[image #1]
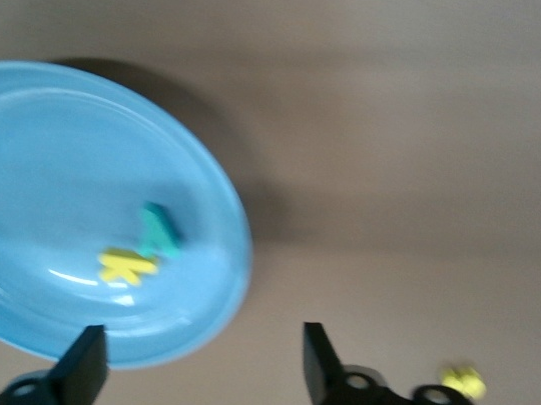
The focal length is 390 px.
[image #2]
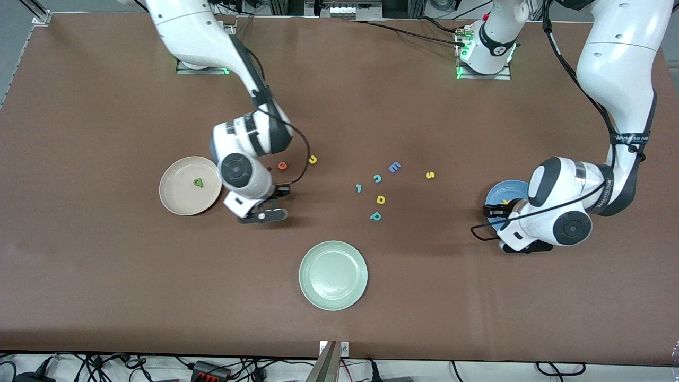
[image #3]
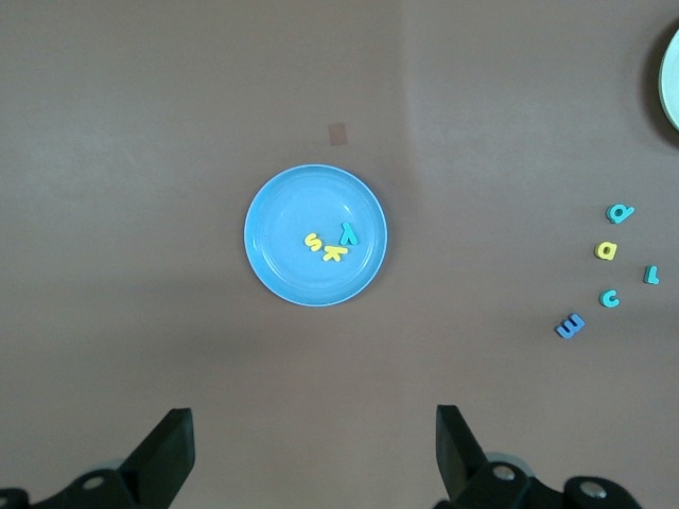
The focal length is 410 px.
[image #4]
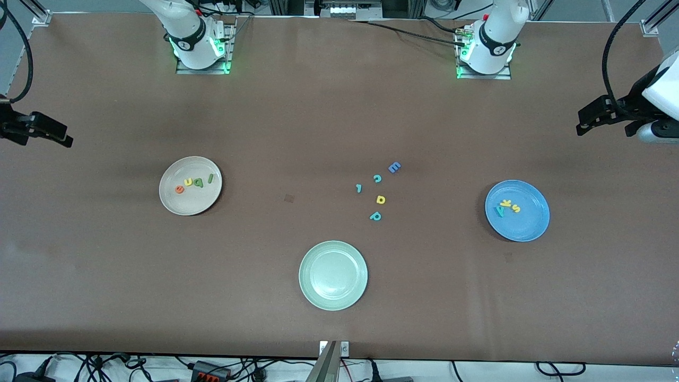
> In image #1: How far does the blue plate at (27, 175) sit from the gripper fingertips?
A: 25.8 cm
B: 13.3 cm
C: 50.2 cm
B
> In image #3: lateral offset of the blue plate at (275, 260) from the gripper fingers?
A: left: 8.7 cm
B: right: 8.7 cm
A
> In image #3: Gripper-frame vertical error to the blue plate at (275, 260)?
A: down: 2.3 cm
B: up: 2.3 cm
B
